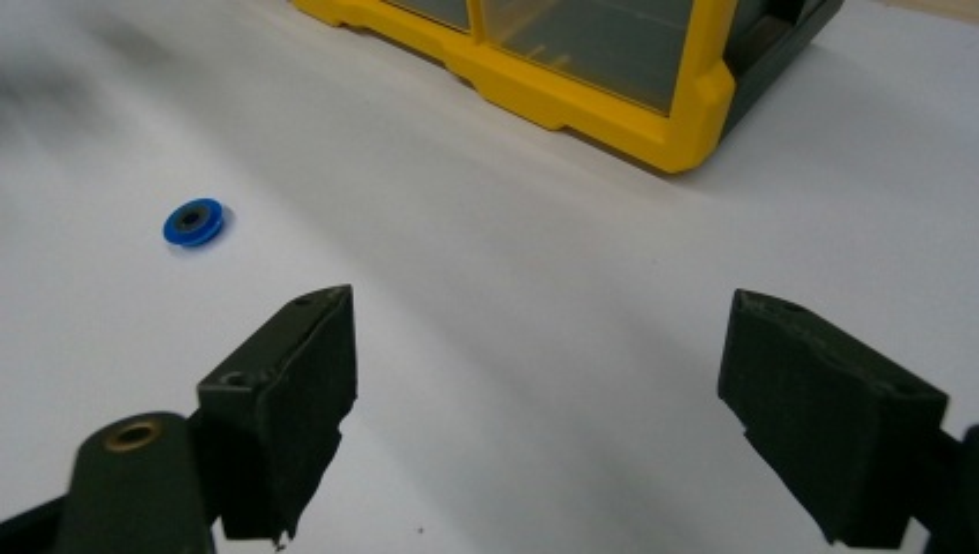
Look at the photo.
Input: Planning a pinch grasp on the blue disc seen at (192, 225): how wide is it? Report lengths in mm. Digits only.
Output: 28
